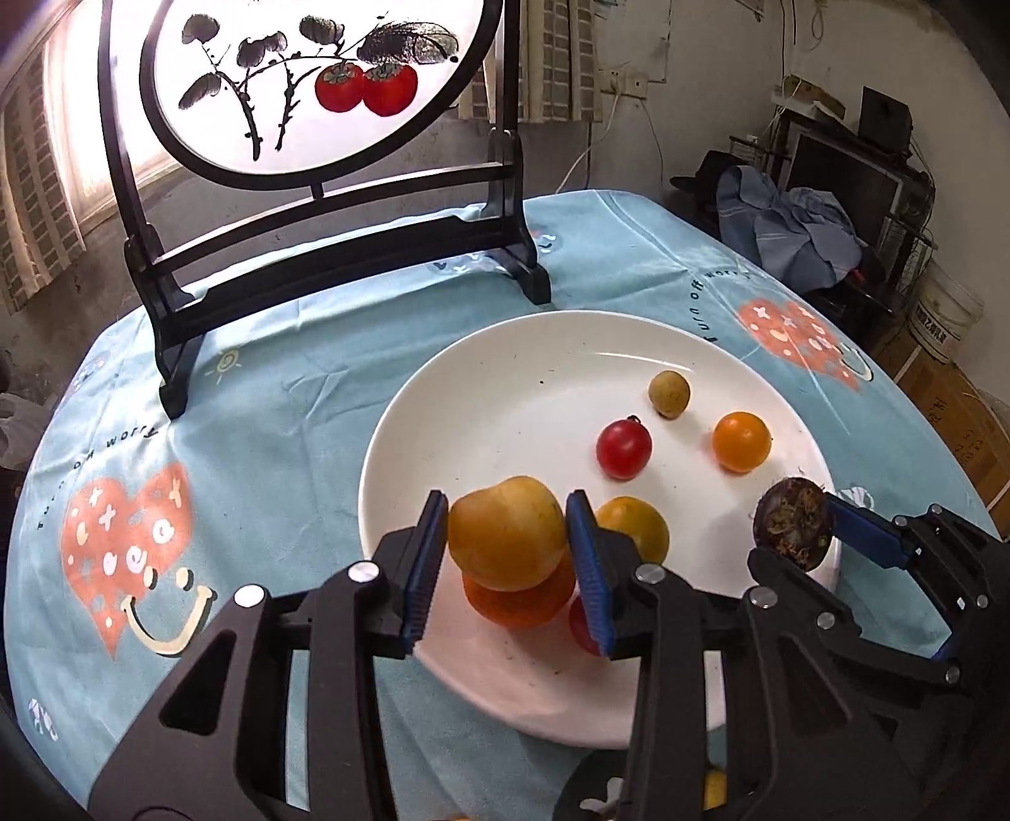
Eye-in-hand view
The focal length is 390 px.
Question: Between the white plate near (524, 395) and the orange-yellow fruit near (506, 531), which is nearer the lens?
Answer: I'd say the orange-yellow fruit.

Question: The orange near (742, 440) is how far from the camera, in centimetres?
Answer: The camera is 18.9 centimetres from the orange near (742, 440).

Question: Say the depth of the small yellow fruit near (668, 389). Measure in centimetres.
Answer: 22.5 centimetres.

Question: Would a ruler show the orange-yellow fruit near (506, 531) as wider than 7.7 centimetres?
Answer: no

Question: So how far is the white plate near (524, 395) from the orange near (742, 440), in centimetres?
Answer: Around 13.7 centimetres, point to point.

